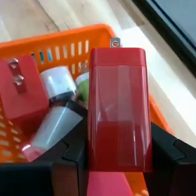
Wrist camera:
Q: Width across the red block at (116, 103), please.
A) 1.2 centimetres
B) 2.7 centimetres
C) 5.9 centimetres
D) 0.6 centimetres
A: B
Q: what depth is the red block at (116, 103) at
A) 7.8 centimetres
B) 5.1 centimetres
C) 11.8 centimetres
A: A
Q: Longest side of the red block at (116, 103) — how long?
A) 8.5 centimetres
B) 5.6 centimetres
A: B
